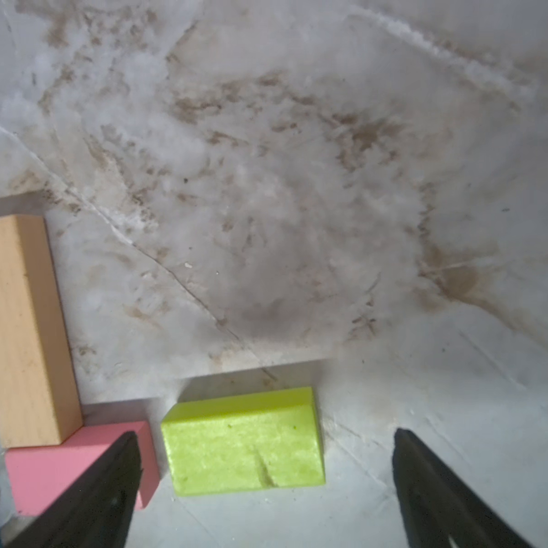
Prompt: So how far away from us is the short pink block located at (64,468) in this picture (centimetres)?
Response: Its depth is about 12.7cm.

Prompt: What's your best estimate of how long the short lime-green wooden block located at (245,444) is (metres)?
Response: I'd put the short lime-green wooden block located at (245,444) at 0.060m.

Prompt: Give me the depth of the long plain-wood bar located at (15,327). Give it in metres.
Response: Looks like 0.124m.

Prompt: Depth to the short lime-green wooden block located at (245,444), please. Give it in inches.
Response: It's about 4.5in away.

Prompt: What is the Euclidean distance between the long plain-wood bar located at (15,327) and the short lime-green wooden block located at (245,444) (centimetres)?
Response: I'd say 10.2cm.

